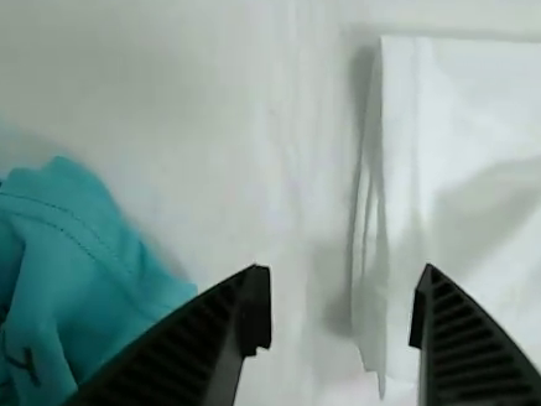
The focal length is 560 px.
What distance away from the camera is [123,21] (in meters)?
0.213

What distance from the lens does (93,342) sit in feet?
0.661

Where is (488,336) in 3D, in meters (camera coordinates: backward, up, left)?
(-0.102, -0.025, -0.040)

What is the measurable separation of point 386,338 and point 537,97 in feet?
0.362

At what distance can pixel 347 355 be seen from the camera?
232 millimetres

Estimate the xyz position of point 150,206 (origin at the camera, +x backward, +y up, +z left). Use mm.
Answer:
(-227, -1, 48)

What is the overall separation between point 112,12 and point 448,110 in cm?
13.1

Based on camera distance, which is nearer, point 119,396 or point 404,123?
point 119,396

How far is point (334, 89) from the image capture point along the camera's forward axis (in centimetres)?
20.9

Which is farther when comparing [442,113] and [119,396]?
[442,113]

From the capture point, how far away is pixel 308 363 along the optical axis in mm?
235

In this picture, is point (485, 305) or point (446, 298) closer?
point (446, 298)

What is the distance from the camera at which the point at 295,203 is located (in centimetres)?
22.0

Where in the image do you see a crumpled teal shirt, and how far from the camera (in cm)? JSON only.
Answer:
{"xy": [38, 266], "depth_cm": 18.9}

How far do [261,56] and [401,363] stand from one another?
0.135m

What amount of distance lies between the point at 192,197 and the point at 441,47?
110mm

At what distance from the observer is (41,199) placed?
19.7cm

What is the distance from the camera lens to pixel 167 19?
0.211m
